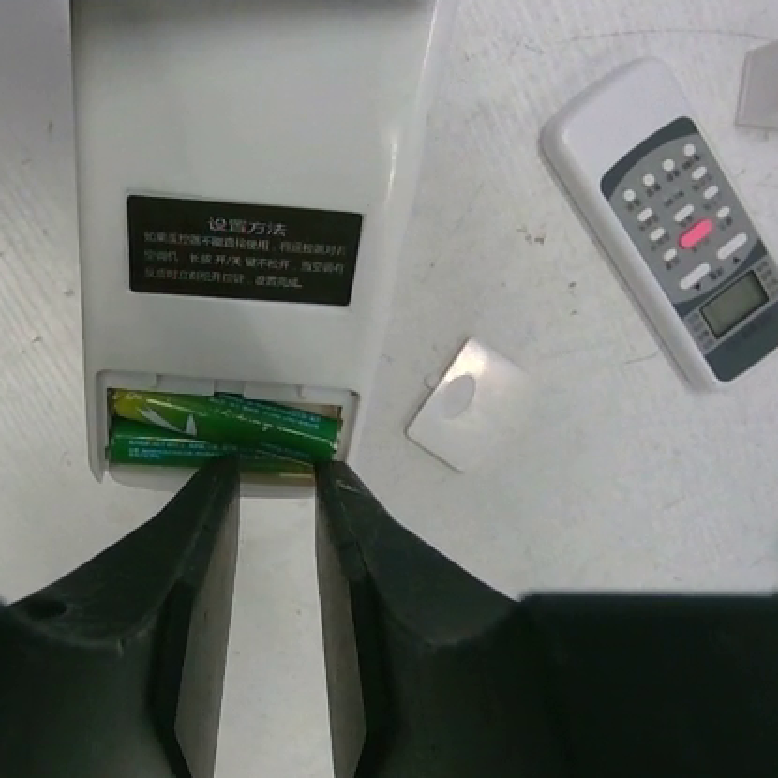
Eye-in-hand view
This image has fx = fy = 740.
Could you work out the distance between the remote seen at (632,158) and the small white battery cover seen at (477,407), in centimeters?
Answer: Approximately 11.2 centimetres.
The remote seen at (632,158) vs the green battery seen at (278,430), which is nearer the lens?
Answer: The green battery is the nearer one.
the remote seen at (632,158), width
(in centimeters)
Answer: 5.3 centimetres
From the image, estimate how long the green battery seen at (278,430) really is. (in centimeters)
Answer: Around 4.6 centimetres, longest side.
